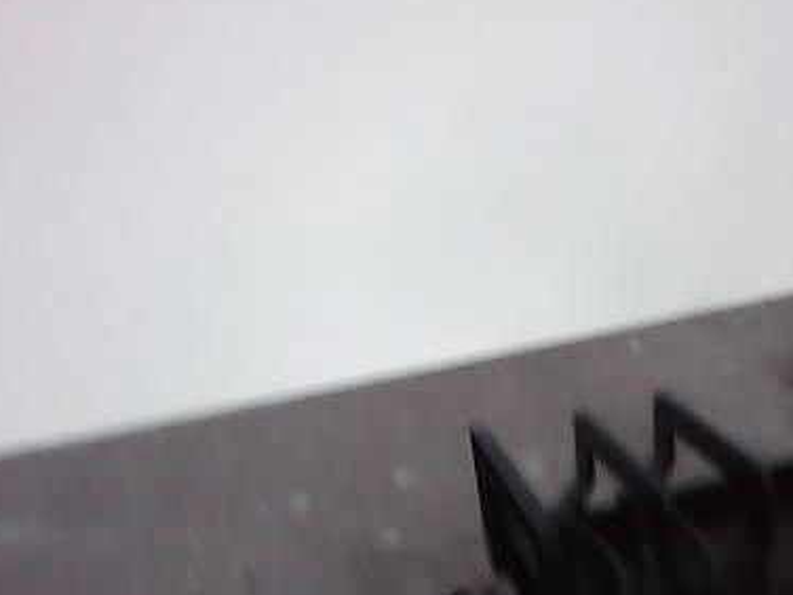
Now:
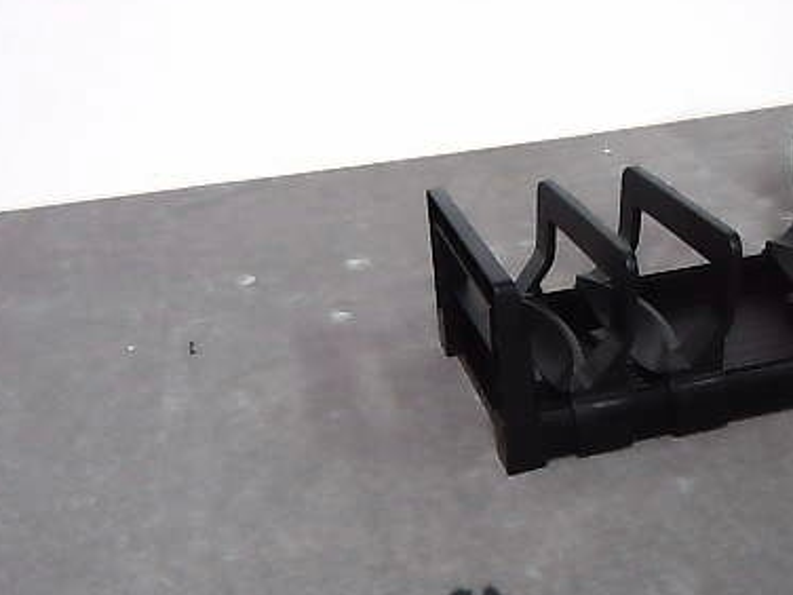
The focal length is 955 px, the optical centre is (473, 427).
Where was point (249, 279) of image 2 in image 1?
[303, 501]
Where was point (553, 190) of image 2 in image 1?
[588, 422]
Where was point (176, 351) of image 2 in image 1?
[235, 584]
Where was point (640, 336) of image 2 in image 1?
[683, 560]
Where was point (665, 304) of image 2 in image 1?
[705, 524]
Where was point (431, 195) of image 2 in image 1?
[472, 432]
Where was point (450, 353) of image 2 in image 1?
[498, 575]
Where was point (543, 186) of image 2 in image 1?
[578, 417]
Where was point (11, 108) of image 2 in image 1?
[80, 347]
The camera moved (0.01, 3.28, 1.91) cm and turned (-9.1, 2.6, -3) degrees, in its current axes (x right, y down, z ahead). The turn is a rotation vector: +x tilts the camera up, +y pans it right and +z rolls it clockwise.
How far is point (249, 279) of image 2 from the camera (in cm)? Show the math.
Same point in image 1: (303, 501)
Lens distortion: small
Without the rotation = (303, 501) rotated by (9.1, -2.6, 3) degrees = (258, 339)
Parallax in y = 339 - 279 = 60 px
Pixels from centre = 339 - 427 = -88 px
Depth = (focal length * move down - pixels from centre * move ahead) / parallax = (955 * 3.28 - (-88) * 1.91) / 60 = (3132.4 - (-168.08)) / 60 = 3300.48 / 60 = 55.0 cm
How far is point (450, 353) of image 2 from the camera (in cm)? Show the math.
Same point in image 1: (498, 575)
Lens distortion: small
Without the rotation = (498, 575) rotated by (9.1, -2.6, 3) degrees = (451, 422)
Parallax in y = 422 - 353 = 69 px
Pixels from centre = 422 - 427 = -5 px
Depth = (focal length * move down - pixels from centre * move ahead) / parallax = (955 * 3.28 - (-5) * 1.91) / 69 = (3132.4 - (-9.55)) / 69 = 3141.95 / 69 = 45.5 cm
